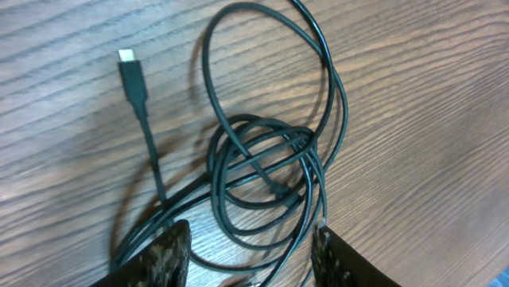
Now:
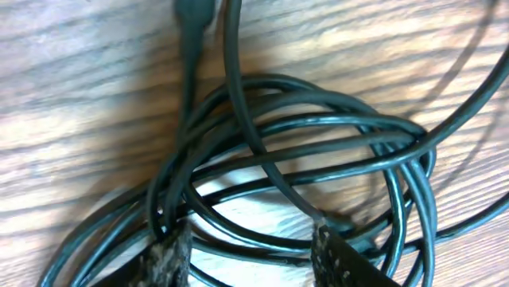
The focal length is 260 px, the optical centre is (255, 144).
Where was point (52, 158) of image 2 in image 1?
[71, 189]
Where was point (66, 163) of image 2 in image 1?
[80, 191]
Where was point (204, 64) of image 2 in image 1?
[153, 126]
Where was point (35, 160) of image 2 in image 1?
[62, 192]
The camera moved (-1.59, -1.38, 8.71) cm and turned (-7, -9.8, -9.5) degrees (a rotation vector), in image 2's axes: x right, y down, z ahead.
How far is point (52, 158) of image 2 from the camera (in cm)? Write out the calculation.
In image 1: (71, 189)
Lens distortion: small
Corrected for the turn = (71, 189) rotated by (7, 9.8, 9.5) degrees = (130, 130)
Shift in x = 130 - 52 = 78 px
Pixels from centre = 130 - 255 = -125 px
Depth = (focal length * move right - pixels from centre * move ahead) / shift = (260 * (-1.59) - (-125) * 8.71) / 78 = (-413.4 - (-1088.75)) / 78 = 675.35 / 78 = 8.7 cm
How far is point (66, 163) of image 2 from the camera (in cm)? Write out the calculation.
In image 1: (80, 191)
Lens distortion: small
Corrected for the turn = (80, 191) rotated by (7, 9.8, 9.5) degrees = (137, 133)
Shift in x = 137 - 66 = 71 px
Pixels from centre = 137 - 255 = -118 px
Depth = (focal length * move right - pixels from centre * move ahead) / shift = (260 * (-1.59) - (-118) * 8.71) / 71 = (-413.4 - (-1027.78)) / 71 = 614.38 / 71 = 8.7 cm
